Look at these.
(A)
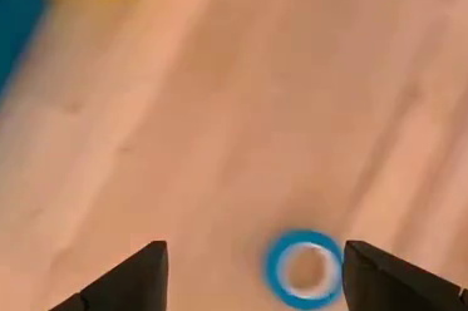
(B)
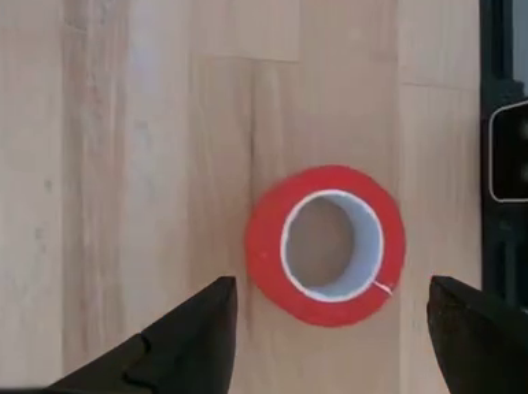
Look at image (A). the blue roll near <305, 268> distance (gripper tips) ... 9.3 in
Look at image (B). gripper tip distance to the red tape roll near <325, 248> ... 3.2 in
